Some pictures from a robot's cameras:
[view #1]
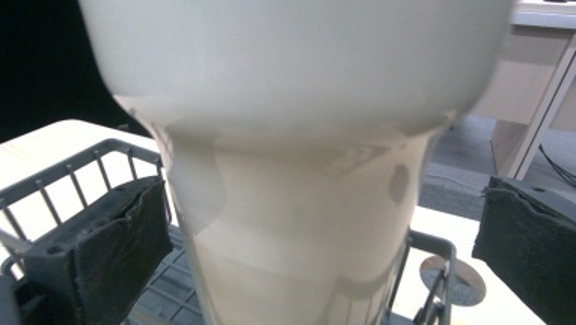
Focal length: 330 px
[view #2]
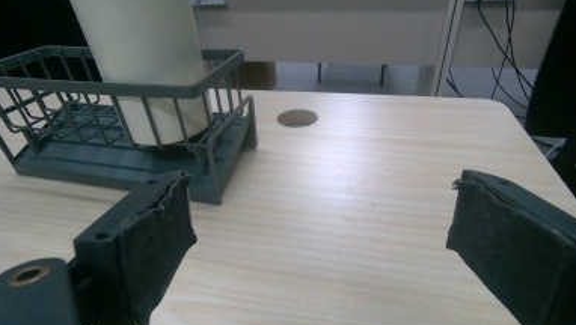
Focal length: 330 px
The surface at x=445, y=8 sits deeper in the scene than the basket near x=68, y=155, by 41 in.
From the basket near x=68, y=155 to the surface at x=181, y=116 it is 6 in.
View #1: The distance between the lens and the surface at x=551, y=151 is 67 in.
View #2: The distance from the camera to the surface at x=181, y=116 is 10 in.
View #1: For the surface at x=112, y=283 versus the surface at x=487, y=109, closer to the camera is the surface at x=112, y=283.
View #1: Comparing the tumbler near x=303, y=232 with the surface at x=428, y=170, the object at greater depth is the surface at x=428, y=170.
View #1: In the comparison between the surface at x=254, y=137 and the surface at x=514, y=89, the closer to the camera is the surface at x=254, y=137.
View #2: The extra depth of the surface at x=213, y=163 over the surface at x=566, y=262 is 8 in.
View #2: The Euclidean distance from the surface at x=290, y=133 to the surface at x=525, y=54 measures 58 in.
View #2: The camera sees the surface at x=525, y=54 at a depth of 54 in.
